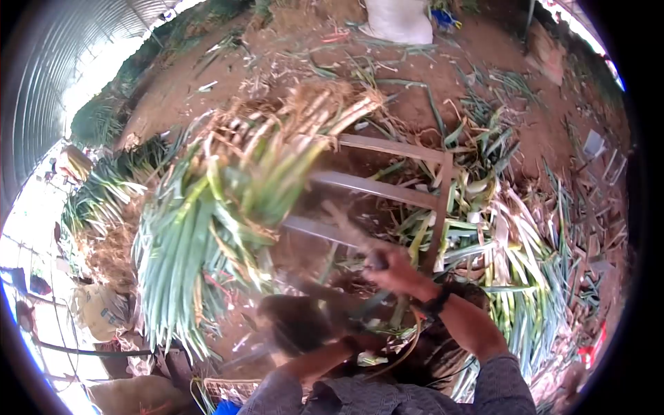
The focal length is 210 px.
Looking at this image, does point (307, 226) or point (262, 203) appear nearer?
point (262, 203)

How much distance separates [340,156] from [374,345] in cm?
77.9

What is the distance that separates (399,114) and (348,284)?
913 mm

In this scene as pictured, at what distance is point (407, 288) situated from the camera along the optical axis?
14.09 inches

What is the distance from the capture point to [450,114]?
0.982 metres

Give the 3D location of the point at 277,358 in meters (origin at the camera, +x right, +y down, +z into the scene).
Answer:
(-0.126, 0.373, 0.412)

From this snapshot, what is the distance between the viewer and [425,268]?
1.767 ft

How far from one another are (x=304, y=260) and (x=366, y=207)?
14.16 inches

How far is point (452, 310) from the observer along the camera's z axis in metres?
0.317

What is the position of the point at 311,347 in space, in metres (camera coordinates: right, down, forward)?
(-0.045, 0.345, 0.439)

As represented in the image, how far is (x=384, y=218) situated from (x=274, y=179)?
525 millimetres

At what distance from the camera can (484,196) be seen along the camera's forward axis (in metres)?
0.719

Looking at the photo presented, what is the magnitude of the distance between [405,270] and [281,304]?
0.292m

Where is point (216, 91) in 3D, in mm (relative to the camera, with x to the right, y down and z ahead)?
(-1051, -1066, 1525)

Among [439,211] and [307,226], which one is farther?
[307,226]

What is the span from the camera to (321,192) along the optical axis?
94.3 centimetres

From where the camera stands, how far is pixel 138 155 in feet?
3.980

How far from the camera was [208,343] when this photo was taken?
0.843 metres

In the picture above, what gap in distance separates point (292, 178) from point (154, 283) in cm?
55.0

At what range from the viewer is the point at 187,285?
1.561 feet
